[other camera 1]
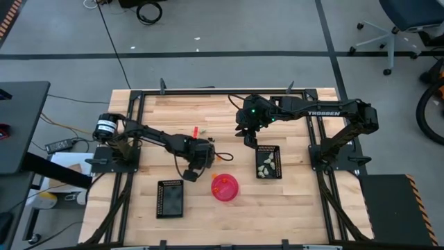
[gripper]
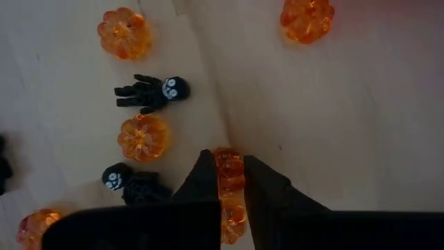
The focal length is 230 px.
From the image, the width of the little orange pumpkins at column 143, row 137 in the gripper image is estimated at 1 inch.
